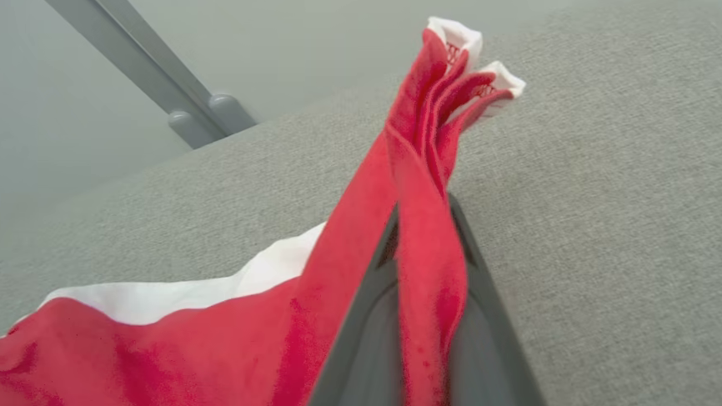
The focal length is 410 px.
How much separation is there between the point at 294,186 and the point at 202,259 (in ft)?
0.232

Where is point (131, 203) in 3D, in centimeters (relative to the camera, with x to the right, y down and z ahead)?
(-17.3, 0.0, 33.3)

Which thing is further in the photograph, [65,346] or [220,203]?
[220,203]

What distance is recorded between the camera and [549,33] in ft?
0.948

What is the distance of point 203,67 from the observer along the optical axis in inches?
22.72

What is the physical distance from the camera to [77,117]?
62.1 centimetres

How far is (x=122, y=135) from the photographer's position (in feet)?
2.158

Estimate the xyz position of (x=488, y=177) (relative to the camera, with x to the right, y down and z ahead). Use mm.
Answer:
(74, -15, 231)

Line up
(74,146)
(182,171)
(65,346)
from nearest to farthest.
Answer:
1. (65,346)
2. (182,171)
3. (74,146)

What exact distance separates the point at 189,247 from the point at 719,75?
0.351 metres

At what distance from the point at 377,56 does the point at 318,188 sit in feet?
1.244

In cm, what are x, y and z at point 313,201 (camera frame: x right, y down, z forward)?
(-2.9, -0.1, 26.4)

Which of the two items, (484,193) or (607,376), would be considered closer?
(607,376)

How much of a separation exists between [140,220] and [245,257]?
0.109 metres

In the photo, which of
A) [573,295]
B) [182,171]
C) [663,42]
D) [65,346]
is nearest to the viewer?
[573,295]

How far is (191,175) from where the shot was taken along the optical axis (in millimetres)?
329

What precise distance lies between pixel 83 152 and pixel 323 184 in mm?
574

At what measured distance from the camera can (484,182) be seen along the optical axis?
23.0cm

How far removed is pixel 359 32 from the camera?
0.552m

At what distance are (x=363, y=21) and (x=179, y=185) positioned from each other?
1.127 ft

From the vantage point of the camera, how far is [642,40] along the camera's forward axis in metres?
0.258

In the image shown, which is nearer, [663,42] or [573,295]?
[573,295]

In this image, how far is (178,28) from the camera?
52.8 centimetres
